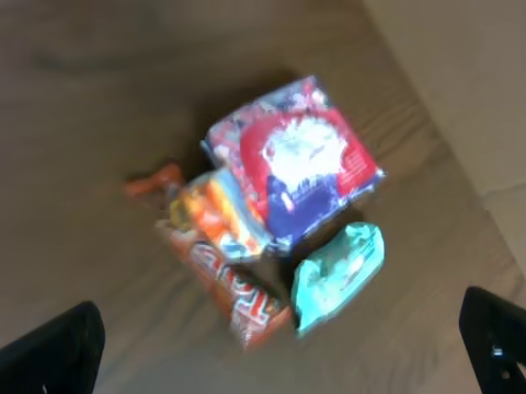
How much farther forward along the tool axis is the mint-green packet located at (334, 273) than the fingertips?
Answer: 19.8 centimetres
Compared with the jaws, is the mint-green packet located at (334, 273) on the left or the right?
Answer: right
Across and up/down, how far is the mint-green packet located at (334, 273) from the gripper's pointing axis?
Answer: right by 5.7 centimetres, down by 13.0 centimetres
